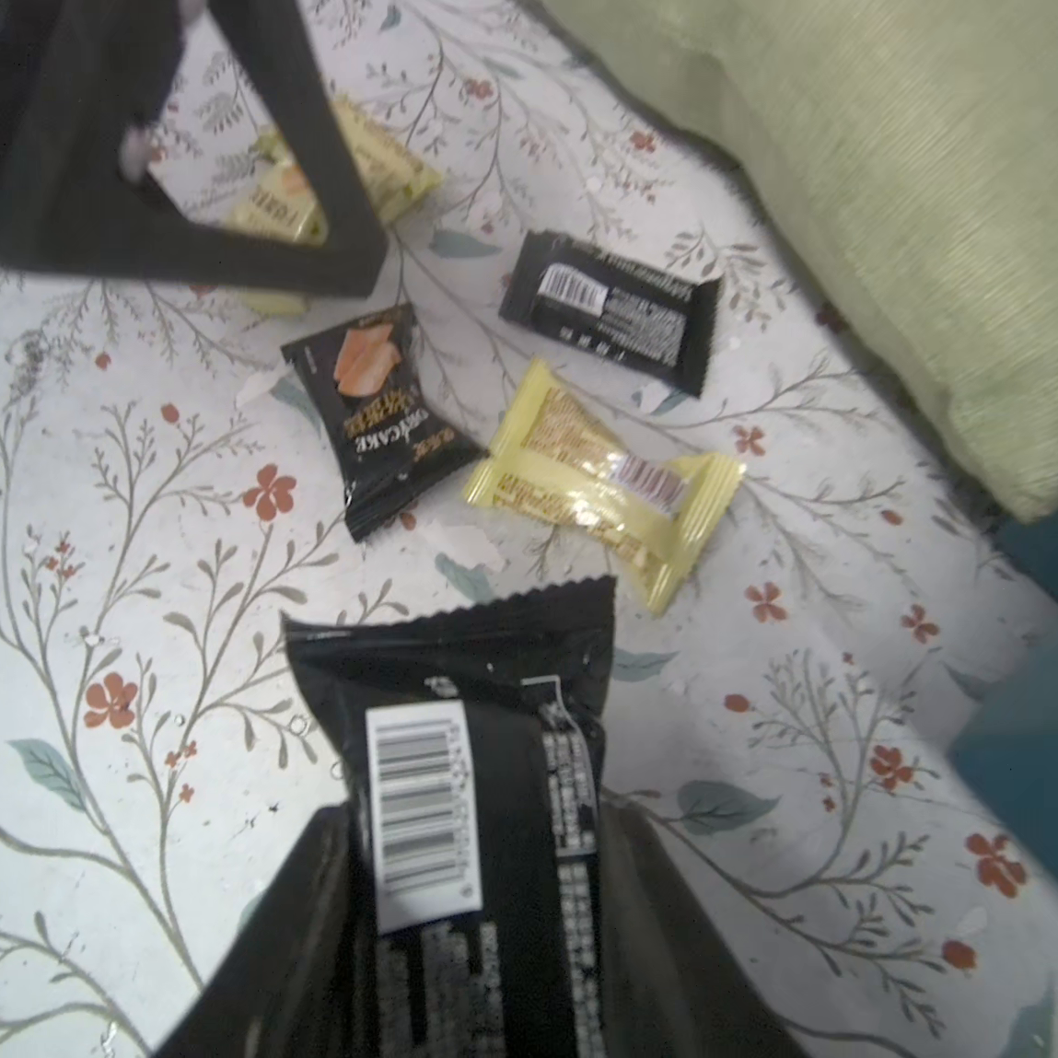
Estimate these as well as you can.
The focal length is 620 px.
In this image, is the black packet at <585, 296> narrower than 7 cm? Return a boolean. true
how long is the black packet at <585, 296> 8.7 cm
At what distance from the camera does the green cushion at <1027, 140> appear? 18.1 cm
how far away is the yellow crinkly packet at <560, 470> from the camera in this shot 20.6 cm
